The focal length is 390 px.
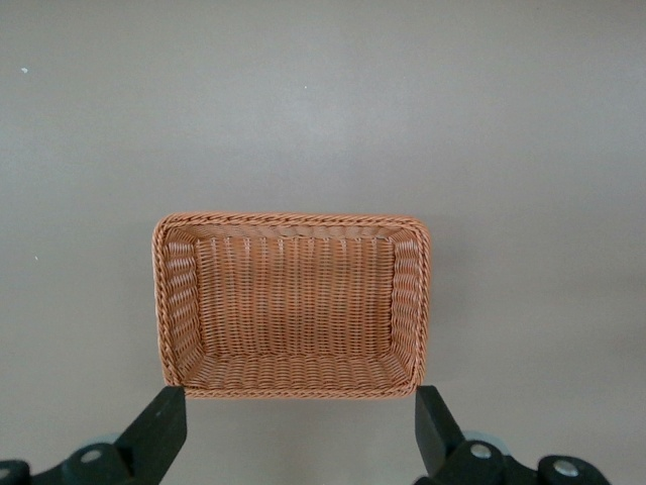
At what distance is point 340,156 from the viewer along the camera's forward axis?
0.522 meters

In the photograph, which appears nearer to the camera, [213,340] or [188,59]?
[188,59]

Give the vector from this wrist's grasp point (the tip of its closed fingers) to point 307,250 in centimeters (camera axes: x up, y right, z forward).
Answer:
(5.8, -1.6, 37.6)

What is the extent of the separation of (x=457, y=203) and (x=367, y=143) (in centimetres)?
14.8

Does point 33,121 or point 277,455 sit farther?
point 277,455

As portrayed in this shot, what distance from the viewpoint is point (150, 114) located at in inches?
19.95

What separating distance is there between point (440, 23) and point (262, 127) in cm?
26.3

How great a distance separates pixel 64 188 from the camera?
52.0 centimetres

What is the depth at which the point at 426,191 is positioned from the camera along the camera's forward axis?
1.749 feet

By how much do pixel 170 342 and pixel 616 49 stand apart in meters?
0.694

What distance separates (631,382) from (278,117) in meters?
0.653

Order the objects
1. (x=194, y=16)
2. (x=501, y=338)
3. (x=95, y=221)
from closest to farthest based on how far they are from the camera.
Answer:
(x=194, y=16), (x=95, y=221), (x=501, y=338)

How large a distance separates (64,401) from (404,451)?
51.6 centimetres

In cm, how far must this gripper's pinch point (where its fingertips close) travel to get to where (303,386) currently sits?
38.2

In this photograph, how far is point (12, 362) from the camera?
1.838 ft

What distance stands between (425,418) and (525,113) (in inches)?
20.01

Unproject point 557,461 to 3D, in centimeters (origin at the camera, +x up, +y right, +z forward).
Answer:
(-5.4, 5.9, 9.8)

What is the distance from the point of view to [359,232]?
1.727 feet

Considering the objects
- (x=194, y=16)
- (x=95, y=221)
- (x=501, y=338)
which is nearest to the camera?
(x=194, y=16)

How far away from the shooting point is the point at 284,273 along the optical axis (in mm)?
545

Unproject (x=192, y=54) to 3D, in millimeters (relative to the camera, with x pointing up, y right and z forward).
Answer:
(246, -171, 495)

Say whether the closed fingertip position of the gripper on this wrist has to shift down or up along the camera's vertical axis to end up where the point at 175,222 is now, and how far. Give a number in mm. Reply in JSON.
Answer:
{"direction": "up", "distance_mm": 92}

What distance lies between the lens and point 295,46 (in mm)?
496

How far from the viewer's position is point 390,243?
0.543 meters

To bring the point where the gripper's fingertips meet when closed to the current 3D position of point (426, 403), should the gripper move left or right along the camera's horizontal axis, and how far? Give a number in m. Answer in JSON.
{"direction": "right", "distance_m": 0.045}

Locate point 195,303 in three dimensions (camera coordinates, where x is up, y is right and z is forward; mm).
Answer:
(-79, -183, 545)

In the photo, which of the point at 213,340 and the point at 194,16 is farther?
the point at 213,340
